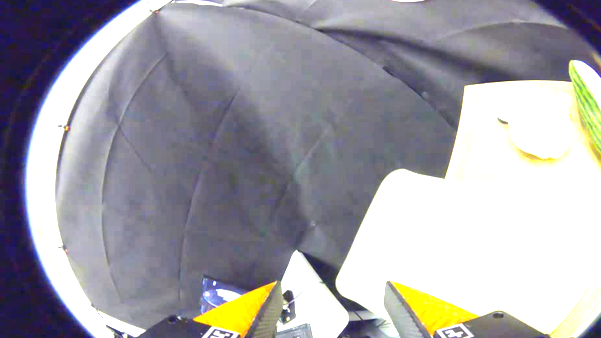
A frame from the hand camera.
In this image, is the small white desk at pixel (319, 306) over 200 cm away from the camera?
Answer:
no
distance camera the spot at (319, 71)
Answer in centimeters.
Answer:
68.0 cm
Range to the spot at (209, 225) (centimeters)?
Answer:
75.3 cm
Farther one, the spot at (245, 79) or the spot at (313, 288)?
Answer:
the spot at (313, 288)
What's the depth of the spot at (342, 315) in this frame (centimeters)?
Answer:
54.0 cm
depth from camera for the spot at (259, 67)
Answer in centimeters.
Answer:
64.2 cm
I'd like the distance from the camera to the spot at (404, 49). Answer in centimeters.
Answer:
54.9 cm
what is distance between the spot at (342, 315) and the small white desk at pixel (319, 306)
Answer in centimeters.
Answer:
14.8 cm
